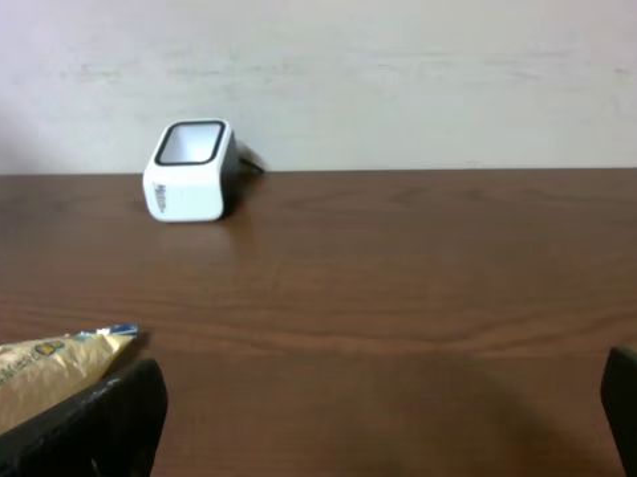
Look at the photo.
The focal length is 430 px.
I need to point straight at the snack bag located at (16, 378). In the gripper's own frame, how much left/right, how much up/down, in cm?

left by 21.3cm / down by 11.0cm

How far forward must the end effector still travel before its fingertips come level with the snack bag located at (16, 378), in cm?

12.2cm

